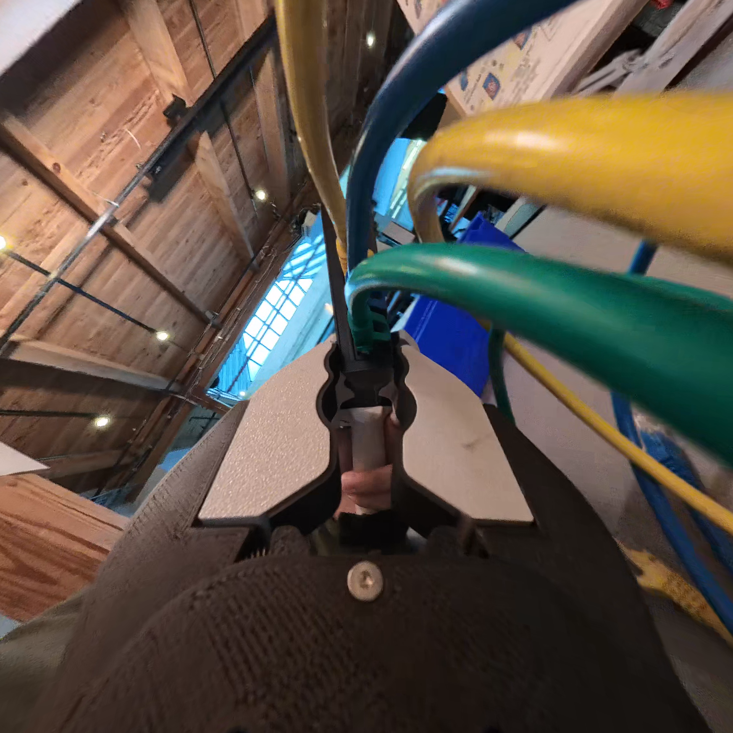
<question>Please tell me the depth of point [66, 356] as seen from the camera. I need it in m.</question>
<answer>2.828 m</answer>
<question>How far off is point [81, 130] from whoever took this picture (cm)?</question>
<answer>230.3 cm</answer>
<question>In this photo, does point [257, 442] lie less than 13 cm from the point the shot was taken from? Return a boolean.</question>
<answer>True</answer>
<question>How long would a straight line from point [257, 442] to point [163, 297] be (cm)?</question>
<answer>490.0 cm</answer>
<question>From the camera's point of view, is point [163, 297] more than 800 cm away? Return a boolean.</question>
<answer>False</answer>
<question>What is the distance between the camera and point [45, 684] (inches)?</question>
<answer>8.4 in</answer>
